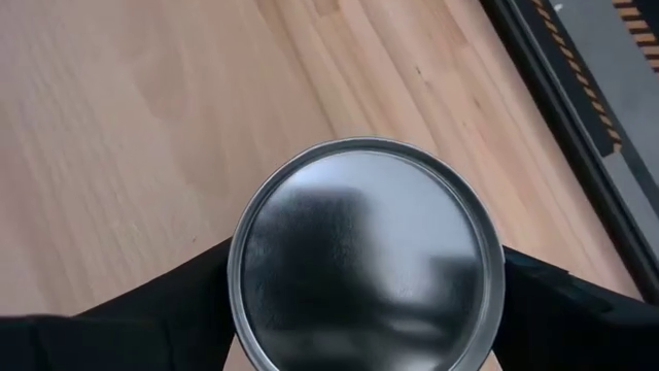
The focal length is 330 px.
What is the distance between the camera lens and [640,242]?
351 mm

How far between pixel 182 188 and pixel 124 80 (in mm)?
67

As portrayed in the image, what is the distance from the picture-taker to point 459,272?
82 mm

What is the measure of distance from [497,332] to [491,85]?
1.170 ft

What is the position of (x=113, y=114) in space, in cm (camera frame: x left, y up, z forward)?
(11.1, 3.8, 17.3)

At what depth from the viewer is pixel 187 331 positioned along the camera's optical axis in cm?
6.8

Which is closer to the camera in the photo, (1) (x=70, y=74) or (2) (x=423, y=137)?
(1) (x=70, y=74)

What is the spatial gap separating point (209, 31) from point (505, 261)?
0.185 m

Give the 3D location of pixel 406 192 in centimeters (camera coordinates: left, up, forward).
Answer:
(-2.1, -0.1, 8.7)

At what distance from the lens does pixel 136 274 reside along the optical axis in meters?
0.161

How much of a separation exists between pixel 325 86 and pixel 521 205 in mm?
242

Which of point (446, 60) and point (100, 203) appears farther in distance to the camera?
point (446, 60)

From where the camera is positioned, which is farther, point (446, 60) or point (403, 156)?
point (446, 60)

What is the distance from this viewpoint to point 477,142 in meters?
0.356

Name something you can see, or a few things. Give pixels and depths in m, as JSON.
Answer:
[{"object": "can", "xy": [367, 257], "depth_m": 0.082}]

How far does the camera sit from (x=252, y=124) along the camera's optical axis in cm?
18.0

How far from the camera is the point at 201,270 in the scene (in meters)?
0.076

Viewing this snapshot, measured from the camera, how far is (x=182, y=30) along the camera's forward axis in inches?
7.27
